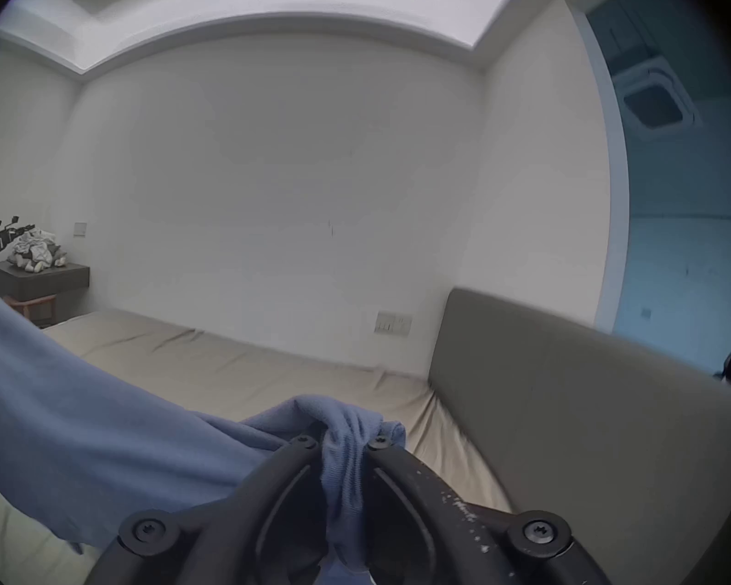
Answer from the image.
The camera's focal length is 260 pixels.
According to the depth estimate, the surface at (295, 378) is 1025 mm from the camera.
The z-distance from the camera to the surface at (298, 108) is 1118 mm.
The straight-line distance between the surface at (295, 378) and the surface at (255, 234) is 711 mm.
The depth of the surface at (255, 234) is 1184 mm.
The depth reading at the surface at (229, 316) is 1220 mm.
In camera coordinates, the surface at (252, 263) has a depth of 1201 mm.
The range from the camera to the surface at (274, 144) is 1133 mm.
